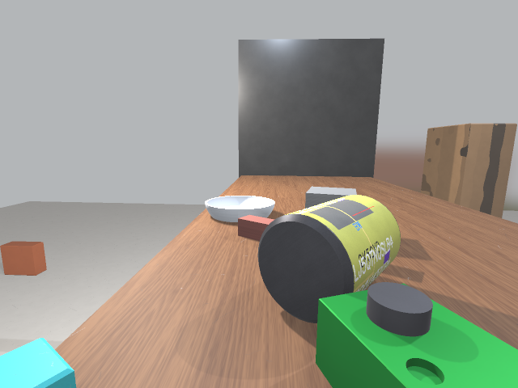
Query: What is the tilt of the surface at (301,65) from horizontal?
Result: 90°
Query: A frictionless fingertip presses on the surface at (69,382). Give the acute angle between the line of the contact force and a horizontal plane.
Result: 0°
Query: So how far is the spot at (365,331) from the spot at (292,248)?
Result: 71 millimeters
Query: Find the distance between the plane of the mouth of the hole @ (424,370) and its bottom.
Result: 4 millimeters
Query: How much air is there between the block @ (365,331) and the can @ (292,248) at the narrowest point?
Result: 7 millimeters
